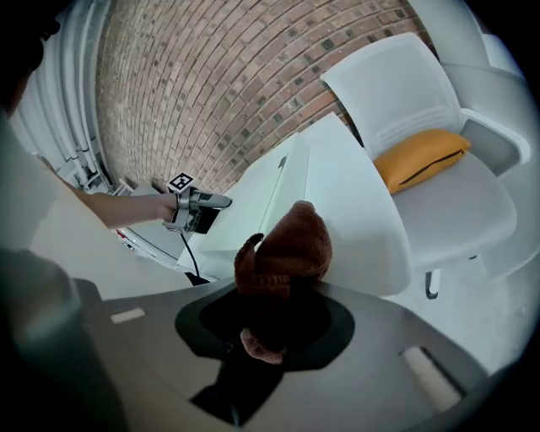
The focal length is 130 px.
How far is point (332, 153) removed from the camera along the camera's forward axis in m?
0.240

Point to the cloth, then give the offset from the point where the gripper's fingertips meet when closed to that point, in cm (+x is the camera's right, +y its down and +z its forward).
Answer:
[287, 245], offset (2.1, -3.0, -1.6)

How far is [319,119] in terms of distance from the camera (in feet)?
1.538

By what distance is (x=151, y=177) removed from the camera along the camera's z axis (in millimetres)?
1083

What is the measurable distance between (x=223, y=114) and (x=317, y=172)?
2.013ft

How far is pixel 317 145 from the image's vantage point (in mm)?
315

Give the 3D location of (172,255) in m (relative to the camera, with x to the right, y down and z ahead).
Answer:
(-0.959, 0.421, 1.068)

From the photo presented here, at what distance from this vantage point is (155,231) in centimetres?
101.0

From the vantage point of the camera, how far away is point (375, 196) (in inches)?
4.93

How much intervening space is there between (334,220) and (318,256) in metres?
0.080

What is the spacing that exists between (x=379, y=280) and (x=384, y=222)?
58 mm

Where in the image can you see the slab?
(253,207)

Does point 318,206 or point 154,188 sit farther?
point 154,188

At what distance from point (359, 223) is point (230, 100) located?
710mm

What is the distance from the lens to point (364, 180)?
0.485 ft

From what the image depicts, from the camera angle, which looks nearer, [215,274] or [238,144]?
[215,274]

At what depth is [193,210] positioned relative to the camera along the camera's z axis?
316mm

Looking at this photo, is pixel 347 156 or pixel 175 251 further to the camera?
pixel 175 251

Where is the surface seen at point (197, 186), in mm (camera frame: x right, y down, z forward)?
(-625, -239, 1021)
